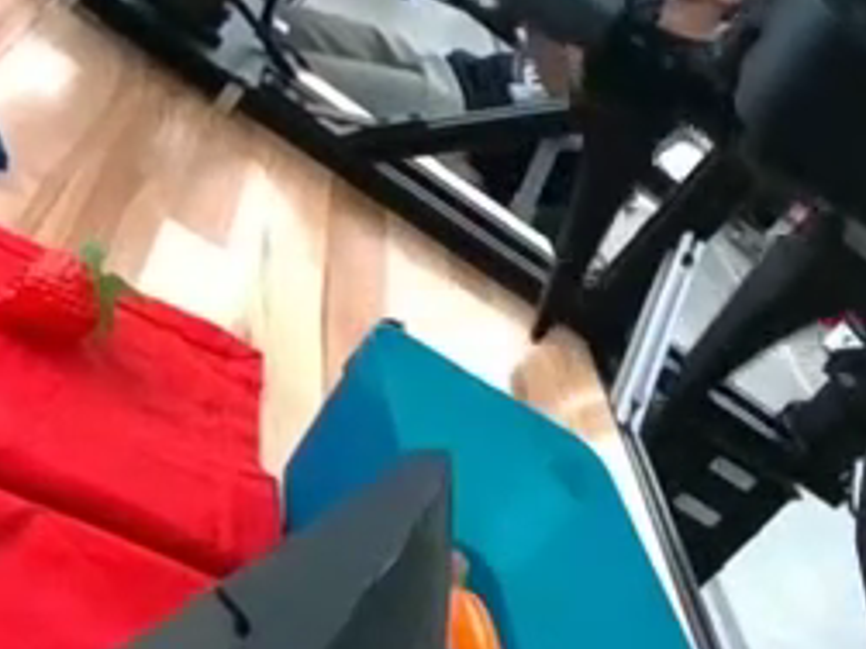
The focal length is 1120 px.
<question>Sliding the camera sideways to centre the strawberry at column 53, row 308, which way should it move, right or left?
A) right B) left</question>
<answer>B</answer>
<question>Which side, left or right, should the arm veer to deliberately nudge the strawberry at column 53, row 308?
A) left B) right</question>
<answer>A</answer>
